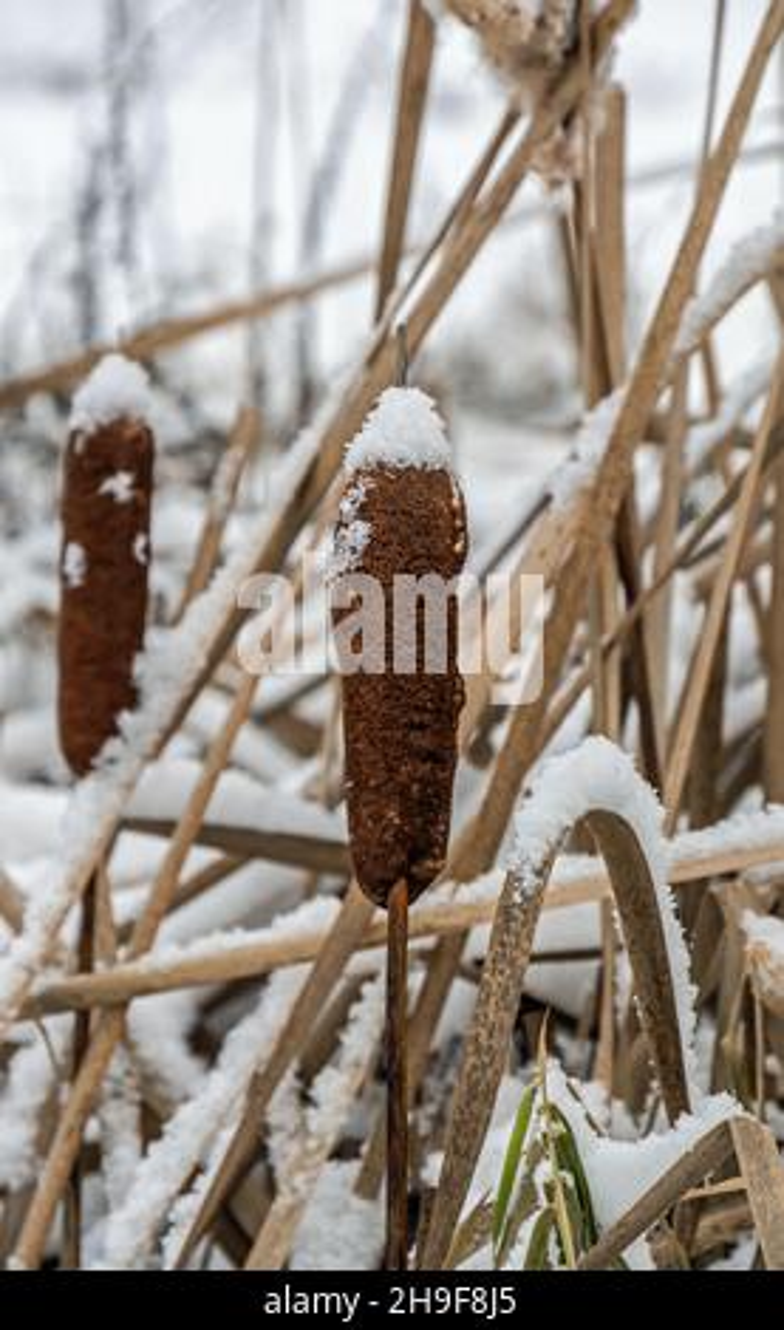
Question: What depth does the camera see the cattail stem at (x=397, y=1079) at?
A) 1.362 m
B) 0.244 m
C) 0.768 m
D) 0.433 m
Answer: C

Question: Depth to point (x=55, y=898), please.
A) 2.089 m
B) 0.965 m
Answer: B

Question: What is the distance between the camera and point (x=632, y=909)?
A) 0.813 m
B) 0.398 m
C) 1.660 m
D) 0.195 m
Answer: A

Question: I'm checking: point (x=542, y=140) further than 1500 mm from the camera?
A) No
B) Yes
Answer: A

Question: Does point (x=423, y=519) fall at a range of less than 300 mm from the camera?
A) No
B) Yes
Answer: A

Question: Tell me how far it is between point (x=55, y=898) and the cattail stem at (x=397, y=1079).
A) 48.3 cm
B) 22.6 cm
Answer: B

